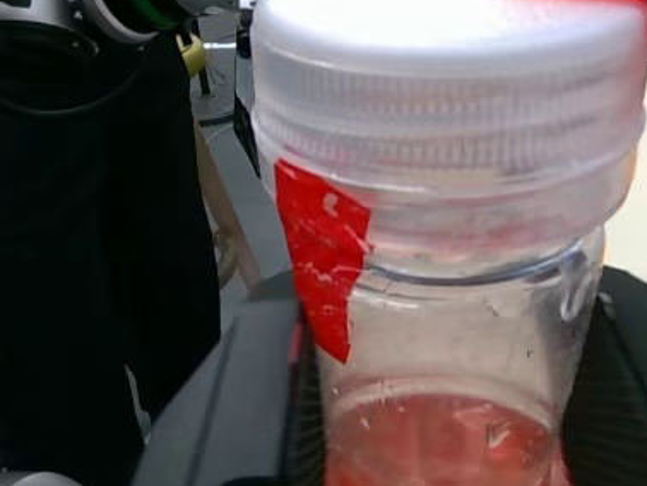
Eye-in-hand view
How far is the spot at (x=572, y=403) from the spot at (x=77, y=65) in centimetres? Leave out the unit.
35.5

Find the distance between the spot at (x=579, y=418) and the spot at (x=77, y=16). Answer in centimetres. Leave out the unit.
35.5

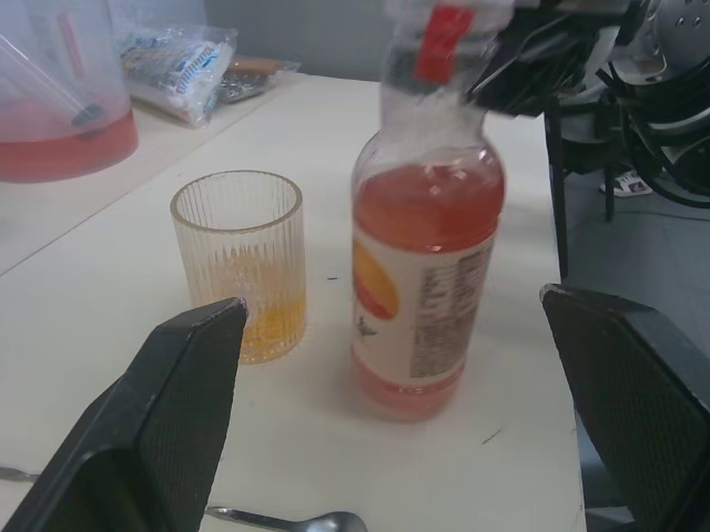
How far is the juice bottle at (x=427, y=277) from the spot at (x=395, y=480) in centimetres? Leave out the unit.
9.9

Find the distance between the spot at (x=433, y=408) and the spot at (x=312, y=354). Answer in centimetres. Leave out the unit.
7.9

